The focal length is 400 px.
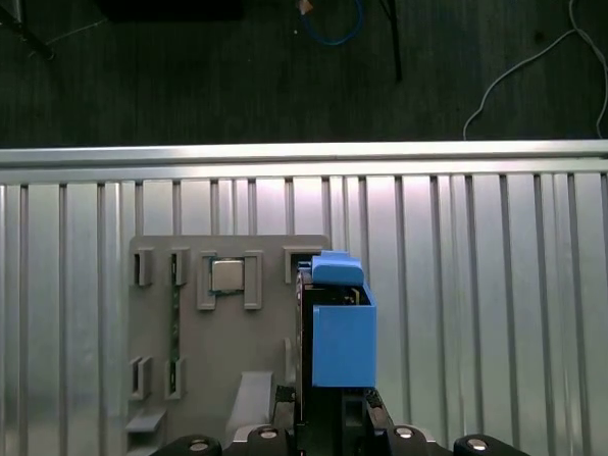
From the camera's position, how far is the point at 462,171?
44.4cm

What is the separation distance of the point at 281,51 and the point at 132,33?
0.468 metres

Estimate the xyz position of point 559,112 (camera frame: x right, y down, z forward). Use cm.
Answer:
(84.9, -38.3, 132.5)

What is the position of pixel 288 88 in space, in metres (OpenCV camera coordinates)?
(-0.050, -0.440, 1.272)

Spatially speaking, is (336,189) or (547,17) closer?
(336,189)

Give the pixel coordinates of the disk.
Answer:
(341, 327)

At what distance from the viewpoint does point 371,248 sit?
17.10 inches

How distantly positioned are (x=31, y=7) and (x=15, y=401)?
1.318m

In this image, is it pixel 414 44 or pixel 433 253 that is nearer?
pixel 433 253

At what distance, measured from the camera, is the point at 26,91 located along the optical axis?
4.023 ft

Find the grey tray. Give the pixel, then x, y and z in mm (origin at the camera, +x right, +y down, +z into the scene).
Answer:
[224,337], at (-81, 112, 412)

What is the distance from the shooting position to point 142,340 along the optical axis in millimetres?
407

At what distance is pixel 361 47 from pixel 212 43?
47.4 cm

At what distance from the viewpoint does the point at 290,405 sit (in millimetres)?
131

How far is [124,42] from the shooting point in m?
1.251

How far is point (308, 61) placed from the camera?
1.281 m

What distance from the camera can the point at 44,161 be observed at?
417 millimetres

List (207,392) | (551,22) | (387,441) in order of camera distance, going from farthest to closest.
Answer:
(551,22) → (207,392) → (387,441)

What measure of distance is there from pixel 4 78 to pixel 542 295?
4.963 ft
